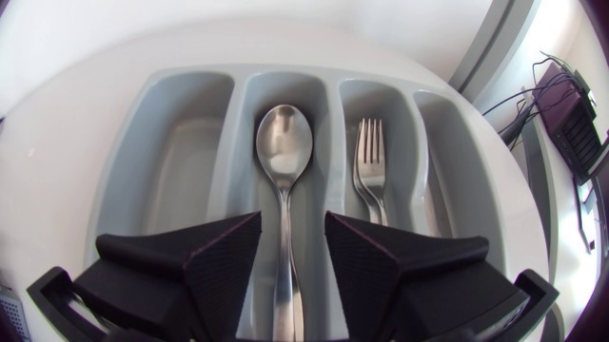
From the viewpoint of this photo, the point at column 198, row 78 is 148 millimeters away.
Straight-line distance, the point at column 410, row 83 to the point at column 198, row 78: 177 millimeters.
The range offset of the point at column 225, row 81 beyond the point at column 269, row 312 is 35 millimeters.
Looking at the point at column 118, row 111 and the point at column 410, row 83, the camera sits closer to the point at column 410, row 83.
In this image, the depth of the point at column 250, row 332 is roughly 103 millimeters.
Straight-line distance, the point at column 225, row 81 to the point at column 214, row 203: 95 millimeters.
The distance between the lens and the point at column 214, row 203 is 98 millimeters.
